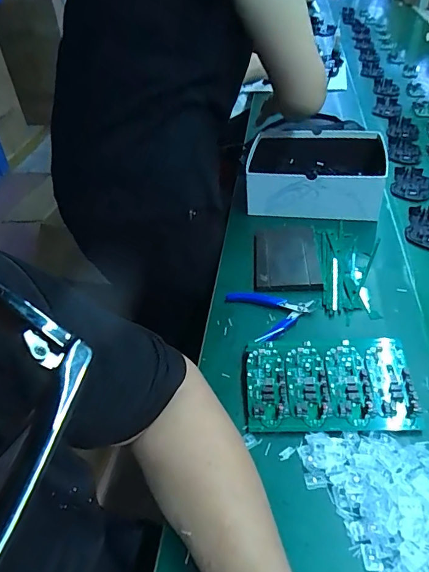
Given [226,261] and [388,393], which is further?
[226,261]

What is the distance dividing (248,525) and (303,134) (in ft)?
2.315

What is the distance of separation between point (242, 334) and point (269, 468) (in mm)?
182

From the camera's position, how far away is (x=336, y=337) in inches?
21.95

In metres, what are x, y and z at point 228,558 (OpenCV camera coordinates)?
(0.011, 0.217, 0.343)

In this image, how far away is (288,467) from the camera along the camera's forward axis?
45.4 centimetres

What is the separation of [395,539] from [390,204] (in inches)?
22.21

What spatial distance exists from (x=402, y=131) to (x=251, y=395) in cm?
81.4

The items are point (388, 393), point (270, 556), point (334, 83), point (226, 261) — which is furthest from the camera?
point (334, 83)

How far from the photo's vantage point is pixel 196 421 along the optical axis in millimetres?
398

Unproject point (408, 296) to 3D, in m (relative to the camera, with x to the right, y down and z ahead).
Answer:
(0.281, 0.014, 0.624)

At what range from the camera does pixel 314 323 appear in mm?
593

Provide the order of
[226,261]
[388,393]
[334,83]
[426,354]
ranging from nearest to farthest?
[388,393], [426,354], [226,261], [334,83]

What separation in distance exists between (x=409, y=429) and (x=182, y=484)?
0.844ft

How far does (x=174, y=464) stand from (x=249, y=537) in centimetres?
8.4

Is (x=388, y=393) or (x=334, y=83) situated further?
(x=334, y=83)

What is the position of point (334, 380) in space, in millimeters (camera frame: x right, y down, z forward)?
(141, 110, 504)

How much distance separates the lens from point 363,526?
0.402 meters

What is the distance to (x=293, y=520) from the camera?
421mm

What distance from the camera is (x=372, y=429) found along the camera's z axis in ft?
1.532

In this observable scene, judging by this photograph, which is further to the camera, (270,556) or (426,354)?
(426,354)

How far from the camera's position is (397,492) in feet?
1.345

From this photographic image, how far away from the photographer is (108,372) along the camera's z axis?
13.88 inches
